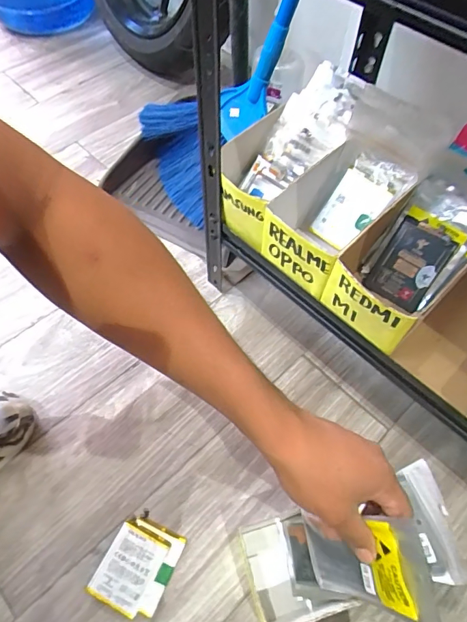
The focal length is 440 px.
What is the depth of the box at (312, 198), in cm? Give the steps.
Endpoints: (363, 147), (281, 271)
Actual span ≈ 17.4 cm
Span in pixels = √((363 − 281)² + (271 − 147)²) = 149 px
Distance from the camera = focal length × actual span ÷ span in pixels = 440 × 17.4 ÷ 149 = 51.4 cm
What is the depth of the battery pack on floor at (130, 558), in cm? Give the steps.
Endpoints: (162, 526), (114, 610)
Actual span ≈ 11.0 cm
Span in pixels = √((162 − 114)² + (610 − 526)²) = 97 px
Distance from the camera = focal length × actual span ÷ span in pixels = 440 × 11.0 ÷ 97 = 49.9 cm
